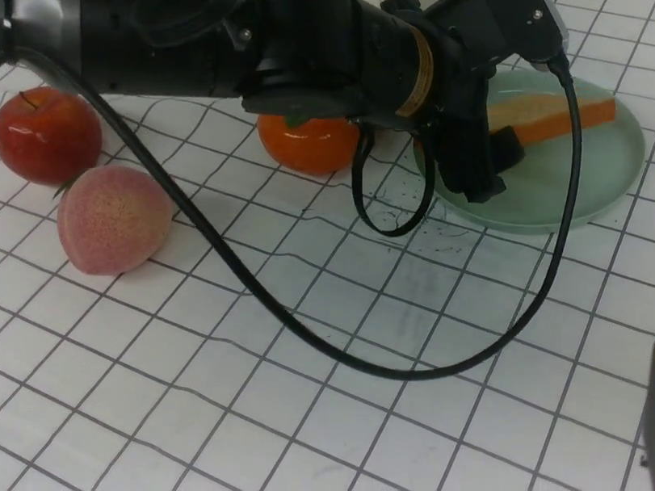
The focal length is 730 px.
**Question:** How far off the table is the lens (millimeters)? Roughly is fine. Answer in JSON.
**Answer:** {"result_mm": 425}

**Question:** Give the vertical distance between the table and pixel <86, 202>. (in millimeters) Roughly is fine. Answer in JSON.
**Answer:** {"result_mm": 69}

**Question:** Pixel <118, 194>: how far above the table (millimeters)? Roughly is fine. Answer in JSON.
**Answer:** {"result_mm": 68}

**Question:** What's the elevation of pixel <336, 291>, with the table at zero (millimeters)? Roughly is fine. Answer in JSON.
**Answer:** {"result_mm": 0}

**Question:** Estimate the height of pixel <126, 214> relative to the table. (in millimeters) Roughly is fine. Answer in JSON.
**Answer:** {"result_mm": 59}

